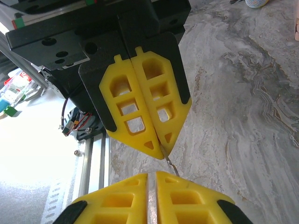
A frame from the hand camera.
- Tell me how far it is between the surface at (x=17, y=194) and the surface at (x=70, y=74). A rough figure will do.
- 26 cm
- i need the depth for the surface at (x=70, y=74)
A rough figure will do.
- 36 cm
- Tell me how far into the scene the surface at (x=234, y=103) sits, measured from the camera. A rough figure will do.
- 28 cm
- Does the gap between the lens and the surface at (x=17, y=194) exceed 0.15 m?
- Yes
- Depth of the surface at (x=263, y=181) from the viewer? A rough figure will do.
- 20 cm
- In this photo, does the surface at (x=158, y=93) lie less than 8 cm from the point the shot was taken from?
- No
